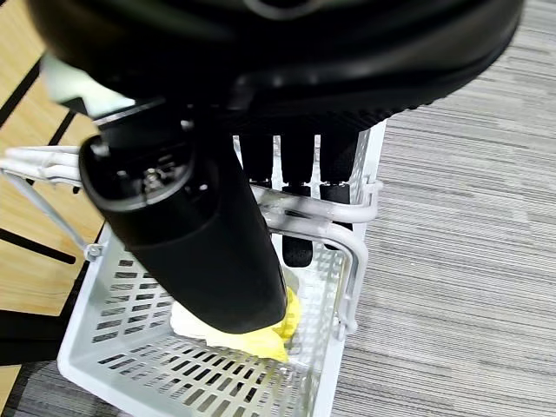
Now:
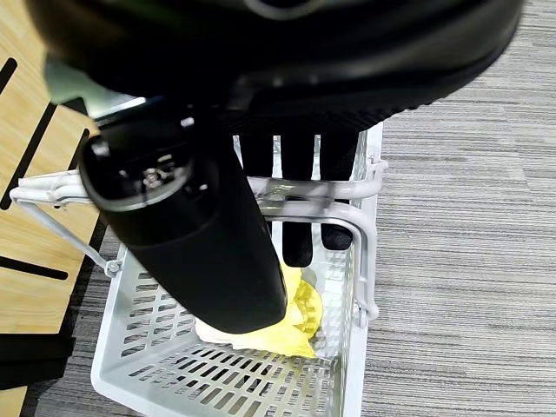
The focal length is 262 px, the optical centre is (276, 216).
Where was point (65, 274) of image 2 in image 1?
[73, 259]
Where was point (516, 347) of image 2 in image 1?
[504, 385]
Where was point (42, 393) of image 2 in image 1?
[32, 374]
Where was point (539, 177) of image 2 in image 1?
[541, 222]
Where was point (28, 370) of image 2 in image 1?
[24, 349]
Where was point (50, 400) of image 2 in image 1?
[40, 382]
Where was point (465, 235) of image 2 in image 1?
[464, 269]
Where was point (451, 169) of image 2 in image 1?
[458, 204]
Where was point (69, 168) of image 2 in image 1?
hidden
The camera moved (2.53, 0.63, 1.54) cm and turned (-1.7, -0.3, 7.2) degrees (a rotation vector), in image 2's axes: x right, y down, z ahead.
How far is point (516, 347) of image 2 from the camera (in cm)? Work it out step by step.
In image 1: (504, 385)
Lens distortion: small
With the camera's turn undone = (504, 385) rotated by (1.7, 0.3, -7.2) degrees = (521, 346)
Disparity in x = 521 − 516 = 5 px, too small to triangulate
Depth by eye ≈ 52.2 cm
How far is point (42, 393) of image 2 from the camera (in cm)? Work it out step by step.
In image 1: (32, 374)
Lens distortion: small
With the camera's turn undone = (32, 374) rotated by (1.7, 0.3, -7.2) degrees = (60, 391)
Disparity in x = 60 − 42 = 18 px
Pixels from centre = 60 − 276 = -216 px
Depth = (focal length × move right − pixels from centre × move ahead) / disparity = (262 × 2.53 − (-216) × 1.54) / 18 = (662.86 − (-332.64)) / 18 = 995.5 / 18 = 55.3 cm
